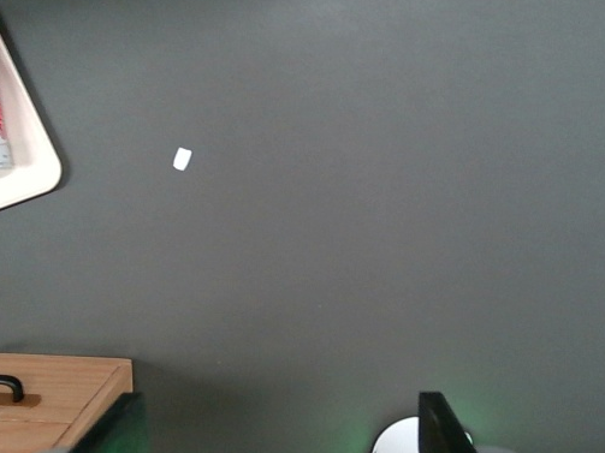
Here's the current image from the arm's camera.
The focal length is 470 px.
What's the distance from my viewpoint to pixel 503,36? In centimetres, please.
63.8 centimetres

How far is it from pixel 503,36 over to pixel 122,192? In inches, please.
22.6 inches

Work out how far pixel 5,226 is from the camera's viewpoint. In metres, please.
0.664 metres

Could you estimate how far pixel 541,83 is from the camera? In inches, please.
25.6 inches

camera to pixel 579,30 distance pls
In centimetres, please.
64.0 centimetres

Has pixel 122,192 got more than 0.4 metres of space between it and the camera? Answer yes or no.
yes

